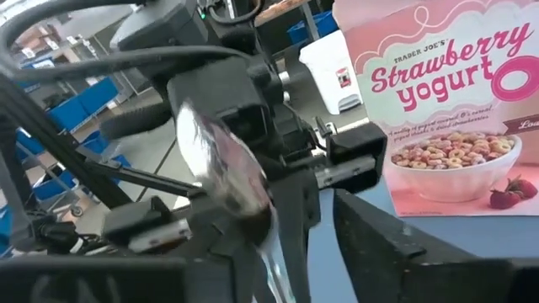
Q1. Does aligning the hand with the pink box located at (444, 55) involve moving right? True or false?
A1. True.

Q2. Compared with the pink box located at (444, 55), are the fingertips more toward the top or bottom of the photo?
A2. Bottom.

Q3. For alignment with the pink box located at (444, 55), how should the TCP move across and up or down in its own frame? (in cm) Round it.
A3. Right 15 cm; up 5 cm.

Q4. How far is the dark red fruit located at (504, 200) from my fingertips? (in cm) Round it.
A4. Approx. 33 cm.

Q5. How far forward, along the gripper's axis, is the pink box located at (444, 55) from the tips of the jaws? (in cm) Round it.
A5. Approx. 16 cm.

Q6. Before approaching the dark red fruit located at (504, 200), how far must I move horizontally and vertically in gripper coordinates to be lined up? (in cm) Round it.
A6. Right 26 cm; down 10 cm.

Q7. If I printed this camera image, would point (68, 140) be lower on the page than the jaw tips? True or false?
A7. False.

